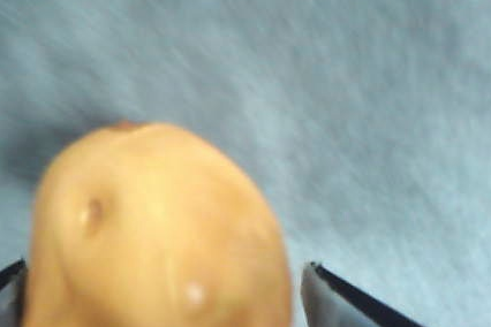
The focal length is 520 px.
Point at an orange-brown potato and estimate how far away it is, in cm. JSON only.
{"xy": [158, 310], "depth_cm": 9.4}
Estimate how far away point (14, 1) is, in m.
0.153
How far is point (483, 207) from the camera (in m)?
0.144
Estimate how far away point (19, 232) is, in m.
0.165
